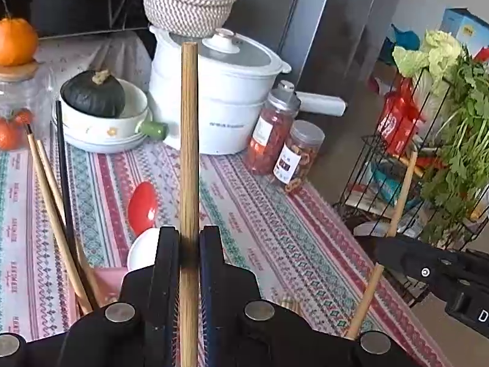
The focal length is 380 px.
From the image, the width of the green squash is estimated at 10.4cm.
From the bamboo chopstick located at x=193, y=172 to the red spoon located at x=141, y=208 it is 18.2cm.
